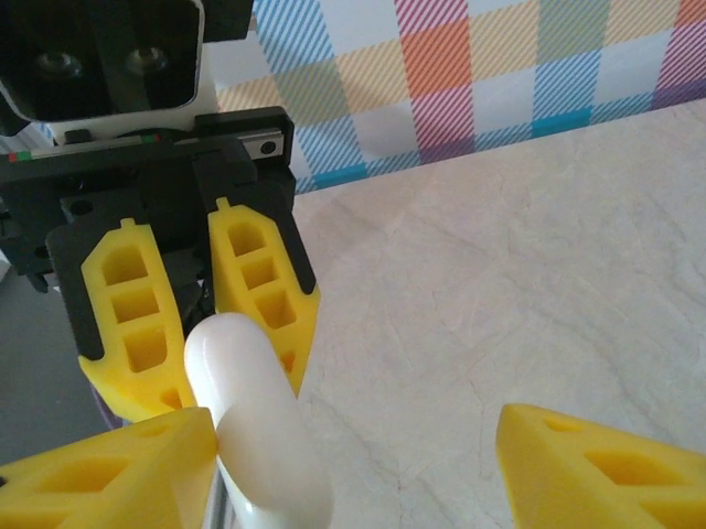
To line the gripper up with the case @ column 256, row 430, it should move 2.1 centimeters to the left and 0.1 centimeters down.
